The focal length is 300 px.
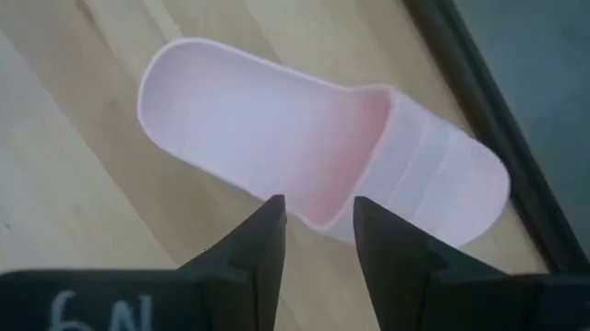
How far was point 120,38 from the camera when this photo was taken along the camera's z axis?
196 millimetres

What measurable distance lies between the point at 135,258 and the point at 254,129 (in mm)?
123

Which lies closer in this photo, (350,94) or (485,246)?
(350,94)

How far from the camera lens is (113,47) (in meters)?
0.196

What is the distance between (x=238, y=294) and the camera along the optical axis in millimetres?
46

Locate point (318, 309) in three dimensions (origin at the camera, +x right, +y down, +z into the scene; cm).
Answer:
(1.7, 10.9, 22.7)

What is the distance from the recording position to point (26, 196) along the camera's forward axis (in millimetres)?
197

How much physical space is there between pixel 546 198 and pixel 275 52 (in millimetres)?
230

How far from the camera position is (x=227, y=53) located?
0.613 ft

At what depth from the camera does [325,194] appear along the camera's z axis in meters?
0.193

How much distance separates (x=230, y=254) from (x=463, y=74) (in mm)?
219

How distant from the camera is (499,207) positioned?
0.205 meters

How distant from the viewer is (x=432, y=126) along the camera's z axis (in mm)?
169

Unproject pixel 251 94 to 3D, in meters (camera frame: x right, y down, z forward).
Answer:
(-0.028, -0.046, 0.196)

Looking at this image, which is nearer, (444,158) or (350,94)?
(444,158)

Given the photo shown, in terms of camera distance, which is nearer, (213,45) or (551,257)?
(213,45)

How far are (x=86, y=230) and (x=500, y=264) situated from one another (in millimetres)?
314

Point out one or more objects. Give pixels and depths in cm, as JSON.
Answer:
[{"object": "strap", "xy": [432, 174], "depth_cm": 17.4}]
